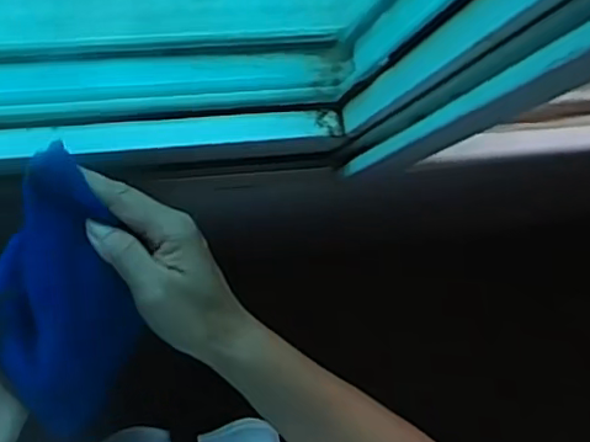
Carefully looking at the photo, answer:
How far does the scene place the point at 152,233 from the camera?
392mm

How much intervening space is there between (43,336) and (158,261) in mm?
83

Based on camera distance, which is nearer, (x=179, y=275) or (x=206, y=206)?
(x=179, y=275)

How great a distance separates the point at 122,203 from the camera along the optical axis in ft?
1.283

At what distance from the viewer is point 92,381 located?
41.9 centimetres

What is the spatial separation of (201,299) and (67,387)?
0.104 metres

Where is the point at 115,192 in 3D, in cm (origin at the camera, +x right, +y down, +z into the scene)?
(-10.3, -1.6, 39.1)

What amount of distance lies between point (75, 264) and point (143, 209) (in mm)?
51

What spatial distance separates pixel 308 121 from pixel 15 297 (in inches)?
8.64

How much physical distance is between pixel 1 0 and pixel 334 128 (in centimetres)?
27.5

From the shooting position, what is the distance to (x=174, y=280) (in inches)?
15.28

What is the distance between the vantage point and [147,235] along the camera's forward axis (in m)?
0.392

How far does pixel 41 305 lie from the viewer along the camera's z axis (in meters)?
0.390

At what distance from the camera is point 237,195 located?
0.782m

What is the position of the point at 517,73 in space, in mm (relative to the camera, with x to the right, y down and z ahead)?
(92, -62, 315)

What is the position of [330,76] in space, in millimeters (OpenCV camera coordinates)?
(22, -96, 480)

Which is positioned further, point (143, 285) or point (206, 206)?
point (206, 206)

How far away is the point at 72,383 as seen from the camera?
410 millimetres

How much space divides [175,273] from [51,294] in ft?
0.245

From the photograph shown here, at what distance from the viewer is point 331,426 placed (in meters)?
0.441
